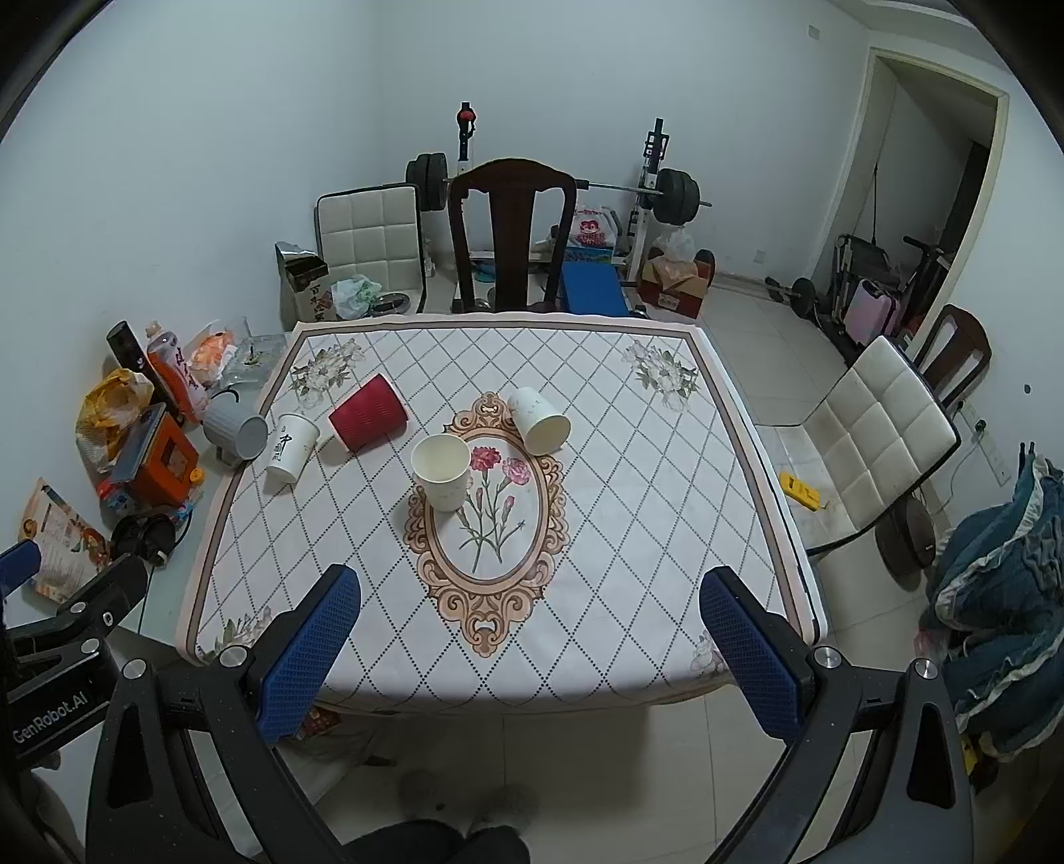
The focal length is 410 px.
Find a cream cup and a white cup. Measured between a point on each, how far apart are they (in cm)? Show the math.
Cream cup: pixel (439, 470), depth ≈ 49.6 cm
White cup: pixel (538, 421), depth ≈ 57.0 cm
Difference across the image ≈ 13.9 cm
Depth difference = 57.0 - 49.6 = 7.4 cm
Distance = √(difference across the image² + depth difference²) = √(13.9² + 7.4²) = 15.7 cm
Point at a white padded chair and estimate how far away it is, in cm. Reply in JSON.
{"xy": [870, 438], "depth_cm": 84.7}
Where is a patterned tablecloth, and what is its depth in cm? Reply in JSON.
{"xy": [632, 532], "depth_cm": 54.7}
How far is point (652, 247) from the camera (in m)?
2.17
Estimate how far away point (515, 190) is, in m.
1.16
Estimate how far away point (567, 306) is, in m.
1.83
